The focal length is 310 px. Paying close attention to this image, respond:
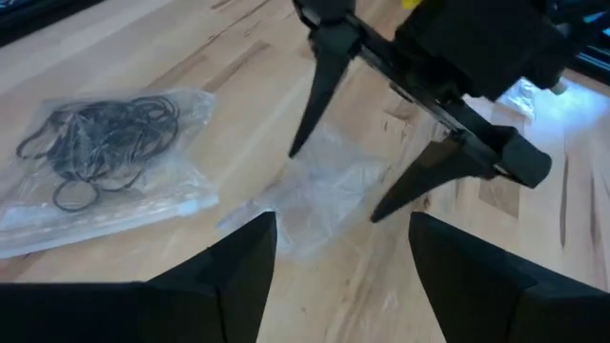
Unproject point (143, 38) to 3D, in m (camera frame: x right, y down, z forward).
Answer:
(-0.190, -0.157, 0.354)

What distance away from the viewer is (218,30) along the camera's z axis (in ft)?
1.275

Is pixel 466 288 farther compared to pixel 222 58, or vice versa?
pixel 222 58

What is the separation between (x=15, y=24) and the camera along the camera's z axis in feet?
1.050

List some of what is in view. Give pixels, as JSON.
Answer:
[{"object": "empty clear plastic bag", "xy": [319, 194]}]

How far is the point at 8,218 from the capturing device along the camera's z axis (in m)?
0.219

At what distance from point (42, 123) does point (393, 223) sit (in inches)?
12.61

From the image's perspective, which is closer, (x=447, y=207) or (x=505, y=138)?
(x=505, y=138)

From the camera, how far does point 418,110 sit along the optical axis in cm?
37.6

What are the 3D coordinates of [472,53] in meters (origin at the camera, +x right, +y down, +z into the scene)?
(0.079, -0.058, 0.148)

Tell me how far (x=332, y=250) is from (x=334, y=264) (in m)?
0.012

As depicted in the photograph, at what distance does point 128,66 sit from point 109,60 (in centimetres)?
2.1

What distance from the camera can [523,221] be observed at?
310 mm

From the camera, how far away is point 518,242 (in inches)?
11.59

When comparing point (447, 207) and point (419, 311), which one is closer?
point (419, 311)

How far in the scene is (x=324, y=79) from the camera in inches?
7.53

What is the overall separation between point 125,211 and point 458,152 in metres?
0.235

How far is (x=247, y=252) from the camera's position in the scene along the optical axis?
0.253 feet
